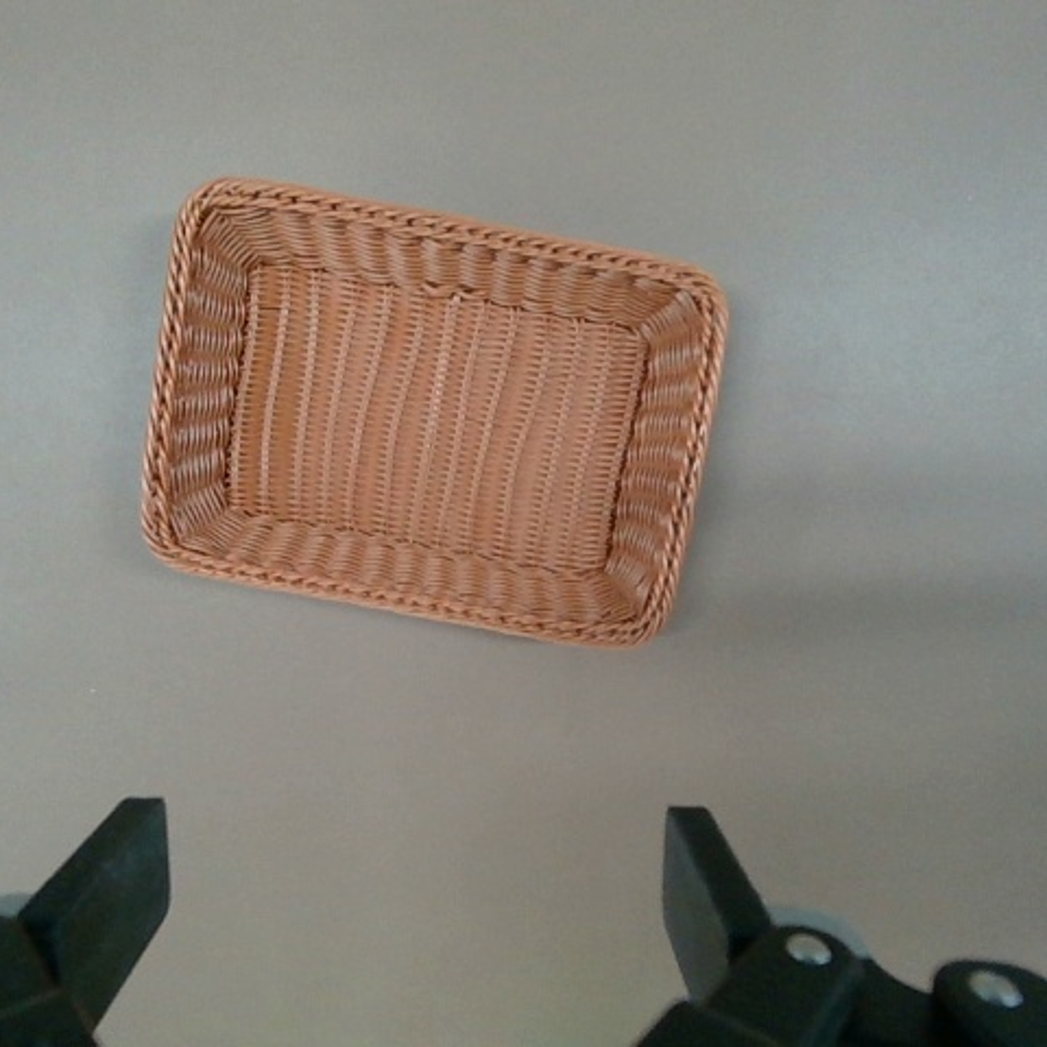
### From the image, estimate how long the brown basket really is.
A: 34.4 cm
B: 17.4 cm
C: 68.2 cm
D: 135.0 cm
A

### width of the brown basket?
A: 35.9 cm
B: 16.7 cm
C: 11.4 cm
D: 24.5 cm
D

